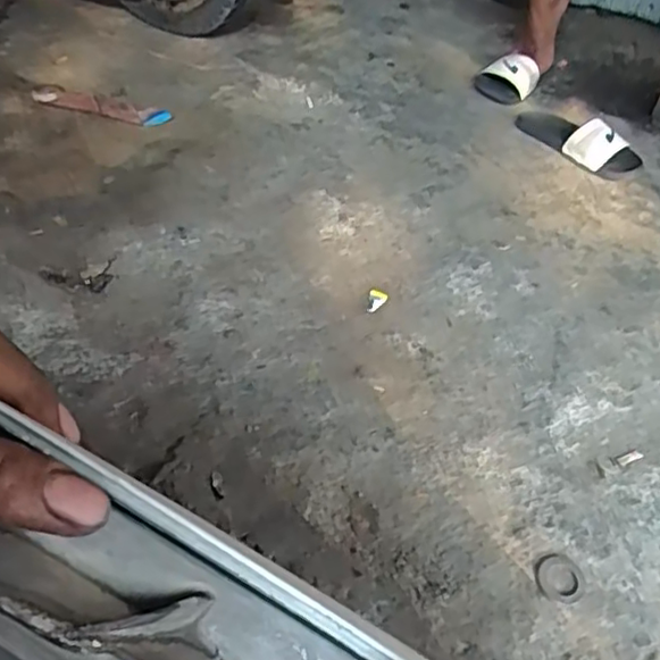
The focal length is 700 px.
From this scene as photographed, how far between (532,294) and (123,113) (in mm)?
814

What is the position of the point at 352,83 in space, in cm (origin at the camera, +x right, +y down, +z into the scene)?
(4.6, -49.9, 141.6)

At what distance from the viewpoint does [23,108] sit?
1.270m

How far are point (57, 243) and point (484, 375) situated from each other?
62.3cm

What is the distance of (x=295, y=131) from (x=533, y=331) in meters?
0.612

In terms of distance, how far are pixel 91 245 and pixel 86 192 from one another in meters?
0.153

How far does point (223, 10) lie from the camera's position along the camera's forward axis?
137.3 cm

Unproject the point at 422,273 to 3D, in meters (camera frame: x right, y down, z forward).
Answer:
(0.132, -0.082, 1.006)

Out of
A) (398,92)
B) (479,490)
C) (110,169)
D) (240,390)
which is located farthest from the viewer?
(398,92)

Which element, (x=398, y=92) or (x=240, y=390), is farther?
(x=398, y=92)

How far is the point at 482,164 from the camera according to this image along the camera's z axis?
119.6cm

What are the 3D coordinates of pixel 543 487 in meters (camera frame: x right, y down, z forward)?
(0.223, 0.164, 0.738)

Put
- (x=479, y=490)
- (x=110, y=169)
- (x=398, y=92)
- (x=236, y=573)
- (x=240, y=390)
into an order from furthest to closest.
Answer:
(x=398, y=92)
(x=110, y=169)
(x=240, y=390)
(x=479, y=490)
(x=236, y=573)

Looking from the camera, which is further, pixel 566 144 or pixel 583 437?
pixel 566 144

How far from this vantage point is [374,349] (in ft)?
2.897

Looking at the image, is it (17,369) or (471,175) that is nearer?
(17,369)

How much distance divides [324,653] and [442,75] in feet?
4.693

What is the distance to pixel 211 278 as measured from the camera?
0.957 metres

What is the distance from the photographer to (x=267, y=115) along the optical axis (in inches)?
51.51

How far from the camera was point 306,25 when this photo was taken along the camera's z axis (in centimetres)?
158.8

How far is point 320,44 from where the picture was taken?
1.516 metres

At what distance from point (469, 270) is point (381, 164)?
303 mm

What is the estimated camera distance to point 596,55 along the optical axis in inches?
61.95
